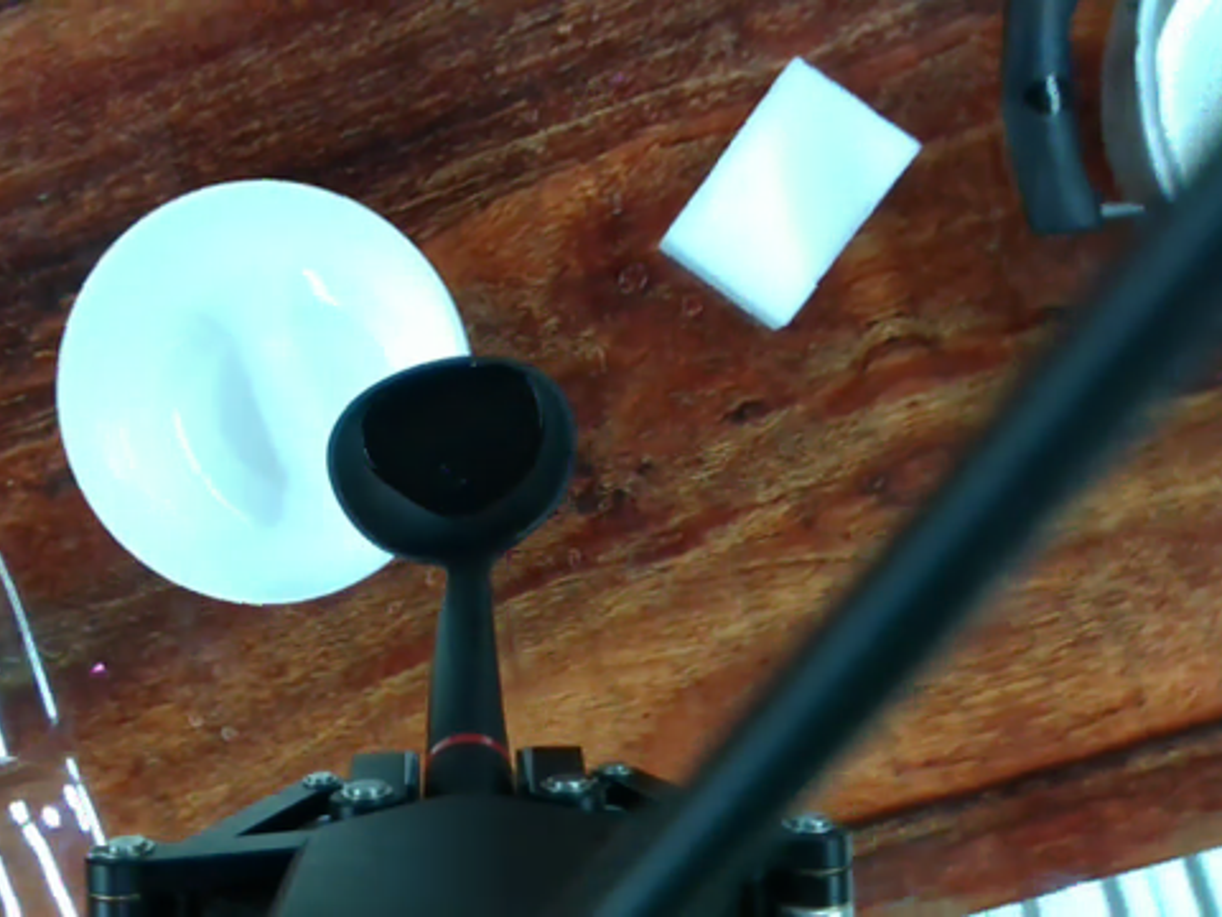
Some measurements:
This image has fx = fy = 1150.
Which direction, left or right in the image, do you nudge the white rectangular block at pixel (813, 161) to move it nearer the handle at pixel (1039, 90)?
[A] right
[B] left
A
If a robot wrongly reported which side of the white rectangular block at pixel (813, 161) the handle is on, what did it report, right or left?
[A] right
[B] left
B
For a grab at the centre of this view, which way should the robot correct to get the white bowl at pixel (266, 301), left or right?
[A] left
[B] right
A
Sorting detections by x descending, would the white bowl at pixel (266, 301) come before or after an object sitting exactly at the image centre?
[A] after
[B] before
A
